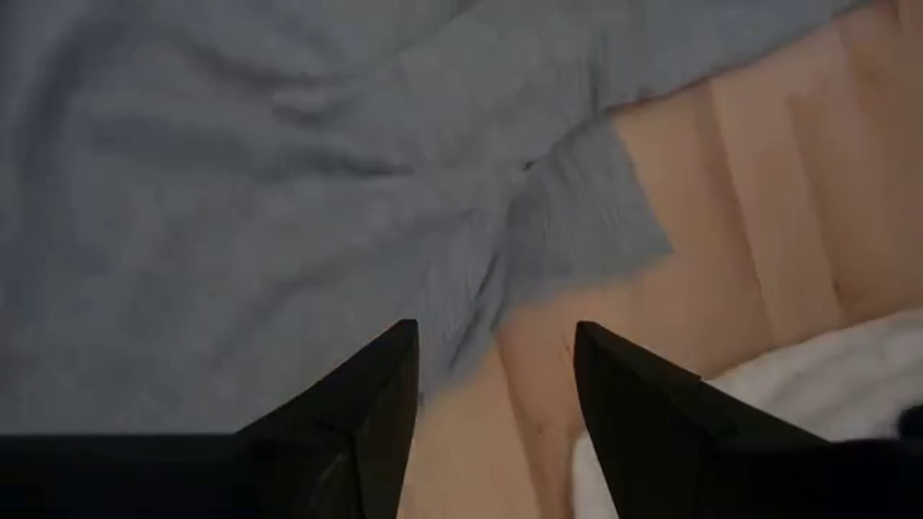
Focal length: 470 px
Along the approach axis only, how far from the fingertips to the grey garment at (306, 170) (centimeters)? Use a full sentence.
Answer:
Only counting the approach direction, the grey garment is forward of the fingertip plane by 9.3 centimeters.
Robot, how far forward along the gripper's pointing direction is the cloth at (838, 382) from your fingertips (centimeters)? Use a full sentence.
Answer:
The gripper's remaining advance to be level with the cloth at (838, 382) is 11.5 centimeters.
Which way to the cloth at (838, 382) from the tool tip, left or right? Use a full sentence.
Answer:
To line up with the cloth at (838, 382), the gripper must shift right.
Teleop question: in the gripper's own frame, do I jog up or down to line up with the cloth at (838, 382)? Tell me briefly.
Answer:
The gripper should go down.
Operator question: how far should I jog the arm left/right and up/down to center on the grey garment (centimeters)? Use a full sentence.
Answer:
For a straight-on approach to the grey garment, shift the end effector 7.5 centimeters left and 2.6 centimeters up.
